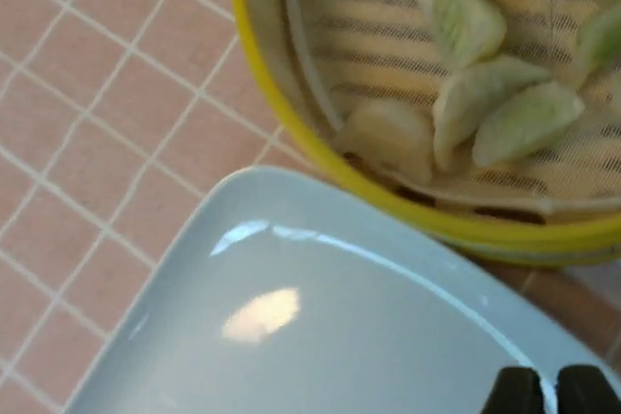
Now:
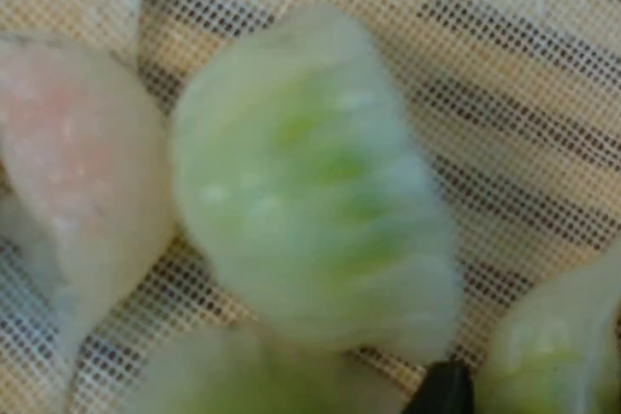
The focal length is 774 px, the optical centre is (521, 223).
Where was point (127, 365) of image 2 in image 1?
out of view
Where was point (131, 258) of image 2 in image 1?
out of view
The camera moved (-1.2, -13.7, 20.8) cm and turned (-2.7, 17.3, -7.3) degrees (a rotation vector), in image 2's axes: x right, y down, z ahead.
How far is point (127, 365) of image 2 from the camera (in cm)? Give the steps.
In image 1: out of view, so can't triangulate
Estimated depth ≈ 10.8 cm
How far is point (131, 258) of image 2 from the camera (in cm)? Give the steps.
In image 1: out of view, so can't triangulate
Estimated depth ≈ 10.1 cm
